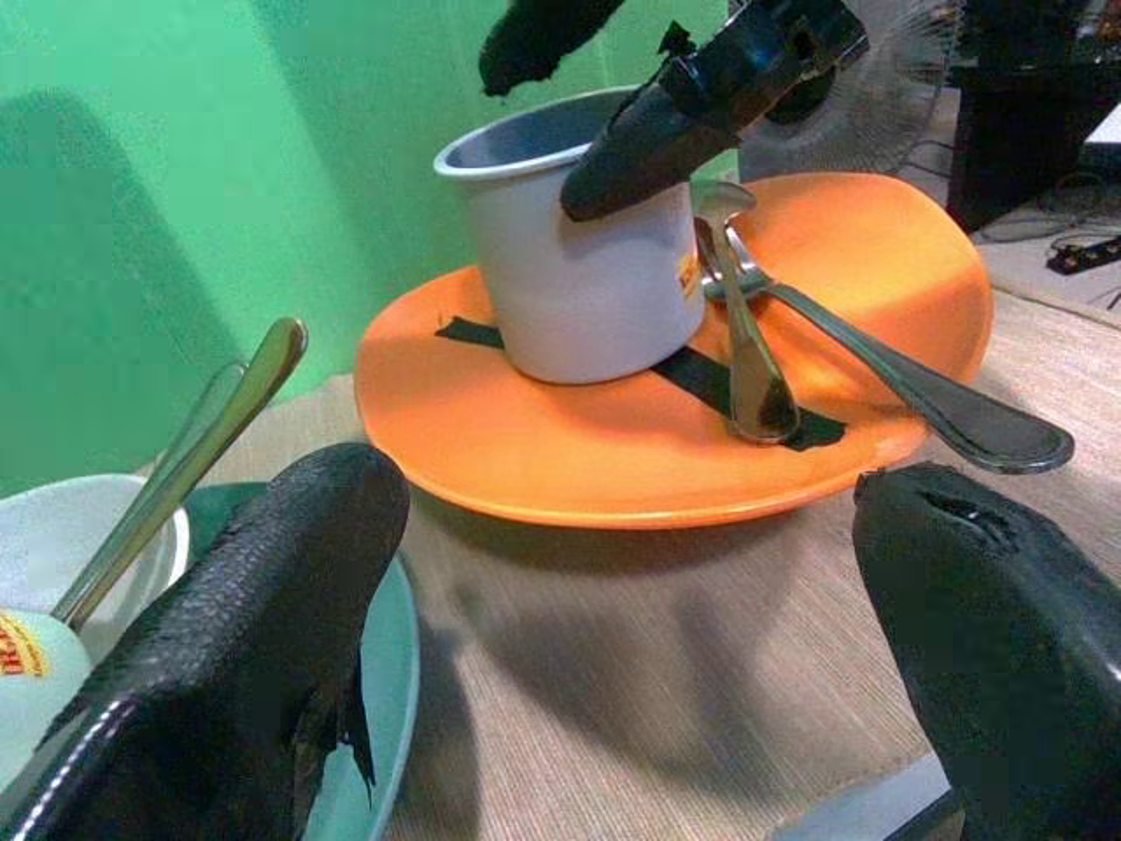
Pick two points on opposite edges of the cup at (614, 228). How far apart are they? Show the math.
Physical span ≈ 6.9 cm
Endpoints: (483, 279), (689, 199)
Span in pixels = √((689 - 483)² + (279 - 199)²) = 221 px
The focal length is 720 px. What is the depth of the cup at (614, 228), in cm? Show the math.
Distance from the camera = focal length · physical span / span in pixels = 720 · 6.9 / 221 = 22.5 cm
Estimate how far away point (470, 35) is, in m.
0.344
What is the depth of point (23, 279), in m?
0.312
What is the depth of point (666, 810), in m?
0.180
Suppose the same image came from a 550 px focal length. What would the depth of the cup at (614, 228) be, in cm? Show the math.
Distance from the camera = focal length · physical span / span in pixels = 550 · 6.9 / 221 = 17.2 cm
